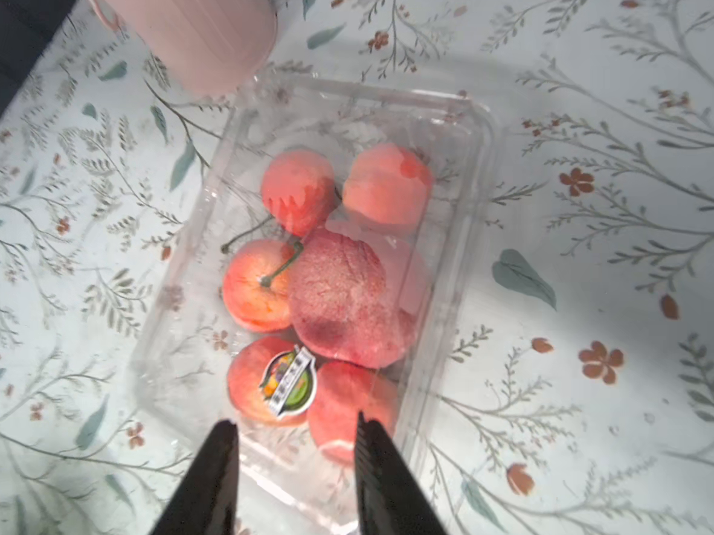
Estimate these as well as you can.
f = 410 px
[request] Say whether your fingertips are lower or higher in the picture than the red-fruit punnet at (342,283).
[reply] Lower
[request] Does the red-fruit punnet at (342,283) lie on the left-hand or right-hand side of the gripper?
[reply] Right
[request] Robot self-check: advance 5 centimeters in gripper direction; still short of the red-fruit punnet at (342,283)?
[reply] Yes
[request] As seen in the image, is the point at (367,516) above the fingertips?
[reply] No
